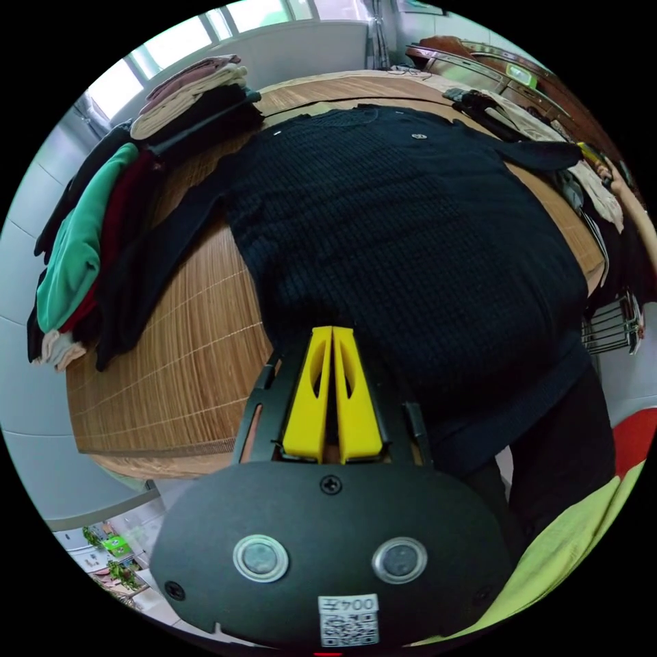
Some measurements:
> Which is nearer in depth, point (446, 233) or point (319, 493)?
point (319, 493)
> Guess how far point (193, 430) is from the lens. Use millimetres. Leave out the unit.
202
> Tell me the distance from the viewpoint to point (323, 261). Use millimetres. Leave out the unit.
218
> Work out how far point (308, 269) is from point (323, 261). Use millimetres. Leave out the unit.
20
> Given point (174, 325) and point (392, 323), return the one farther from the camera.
point (174, 325)
